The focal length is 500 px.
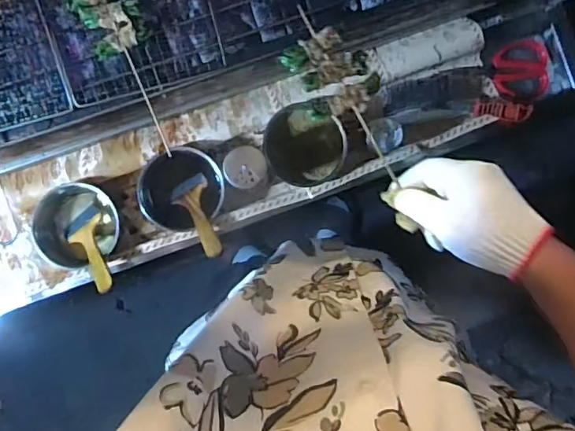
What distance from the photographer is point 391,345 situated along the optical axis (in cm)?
36.1

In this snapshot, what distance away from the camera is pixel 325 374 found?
0.355 m

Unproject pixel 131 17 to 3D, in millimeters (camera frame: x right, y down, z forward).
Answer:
(-188, -239, 609)

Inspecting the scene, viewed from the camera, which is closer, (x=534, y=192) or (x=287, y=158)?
(x=287, y=158)

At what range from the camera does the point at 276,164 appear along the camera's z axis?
2.693ft

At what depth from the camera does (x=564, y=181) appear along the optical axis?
1.870 metres

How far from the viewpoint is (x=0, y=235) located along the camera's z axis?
0.837 meters

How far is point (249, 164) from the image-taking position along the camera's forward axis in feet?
2.349

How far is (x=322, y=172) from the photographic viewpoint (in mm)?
833

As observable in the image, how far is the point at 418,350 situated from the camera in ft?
1.119

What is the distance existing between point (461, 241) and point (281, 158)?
43.1 cm

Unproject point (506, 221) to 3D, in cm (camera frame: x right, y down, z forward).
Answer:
(18.1, 0.5, 41.7)

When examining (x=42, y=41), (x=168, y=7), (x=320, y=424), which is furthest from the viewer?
(x=168, y=7)

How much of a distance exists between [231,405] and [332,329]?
100 mm

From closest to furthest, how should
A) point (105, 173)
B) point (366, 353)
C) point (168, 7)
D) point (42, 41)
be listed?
point (366, 353)
point (42, 41)
point (168, 7)
point (105, 173)

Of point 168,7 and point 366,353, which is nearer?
point 366,353

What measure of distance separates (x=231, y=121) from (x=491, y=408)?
617mm

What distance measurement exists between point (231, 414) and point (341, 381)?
0.077m

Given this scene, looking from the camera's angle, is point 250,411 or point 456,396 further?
point 250,411

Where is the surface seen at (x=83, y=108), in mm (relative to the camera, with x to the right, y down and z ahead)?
(-255, -135, 633)

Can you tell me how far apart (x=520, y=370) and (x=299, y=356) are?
47.23 inches

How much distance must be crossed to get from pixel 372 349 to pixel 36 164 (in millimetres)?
657

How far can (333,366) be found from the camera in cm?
36.0
